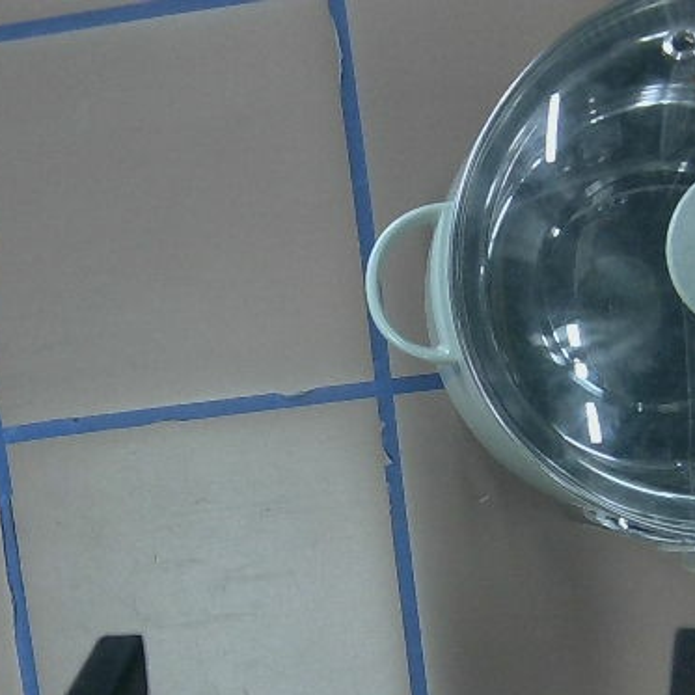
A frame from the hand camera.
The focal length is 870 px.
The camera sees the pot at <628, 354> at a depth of 466 millimeters.
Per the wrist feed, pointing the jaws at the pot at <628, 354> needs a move up.
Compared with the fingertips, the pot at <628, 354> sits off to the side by 133 millimeters to the right.
